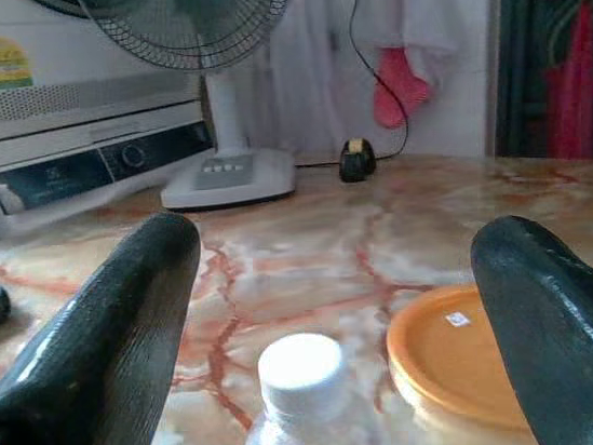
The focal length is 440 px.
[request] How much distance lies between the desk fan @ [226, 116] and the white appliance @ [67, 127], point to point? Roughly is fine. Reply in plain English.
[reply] Somewhere around 36 cm.
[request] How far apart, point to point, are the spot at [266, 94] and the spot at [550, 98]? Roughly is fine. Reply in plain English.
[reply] Estimated: 65 cm.
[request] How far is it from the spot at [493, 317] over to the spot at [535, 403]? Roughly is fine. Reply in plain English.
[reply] They're about 2 cm apart.
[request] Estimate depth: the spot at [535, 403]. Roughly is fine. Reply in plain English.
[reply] The spot at [535, 403] sits about 8 cm away.
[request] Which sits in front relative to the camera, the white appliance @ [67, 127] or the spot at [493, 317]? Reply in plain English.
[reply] The spot at [493, 317] sits closer.
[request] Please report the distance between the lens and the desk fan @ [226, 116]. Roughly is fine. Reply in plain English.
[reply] About 85 cm from the camera.
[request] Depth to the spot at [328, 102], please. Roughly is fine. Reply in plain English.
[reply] About 104 cm from the camera.
